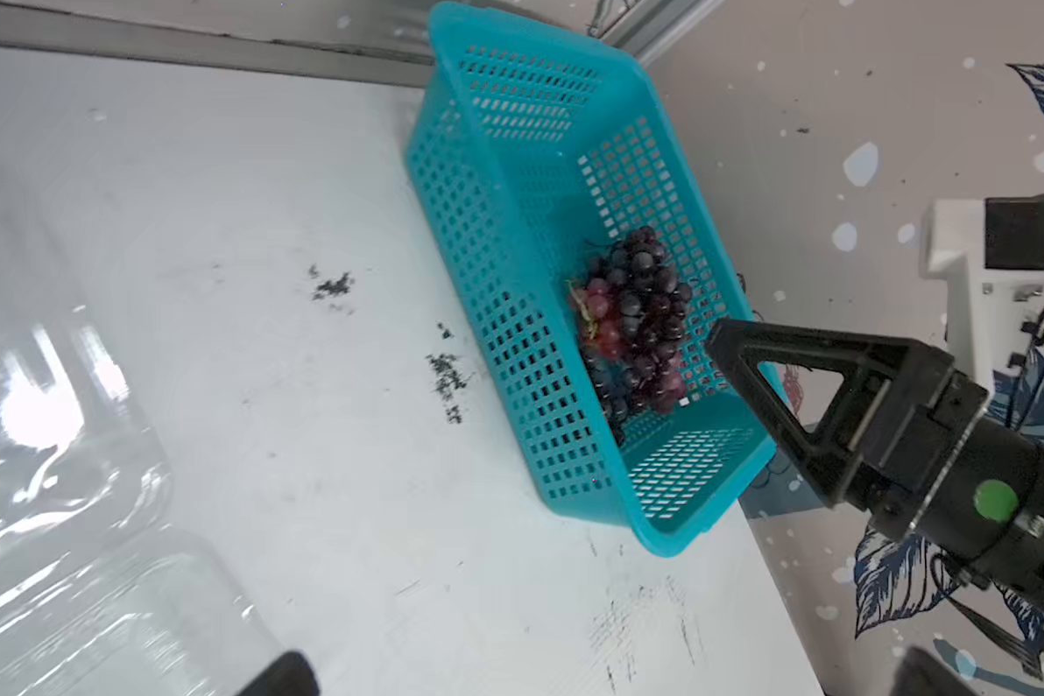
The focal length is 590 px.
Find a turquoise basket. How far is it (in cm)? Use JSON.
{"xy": [547, 162], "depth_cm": 56.4}
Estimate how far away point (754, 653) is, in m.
0.556
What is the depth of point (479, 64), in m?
0.418
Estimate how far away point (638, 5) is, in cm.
59.9
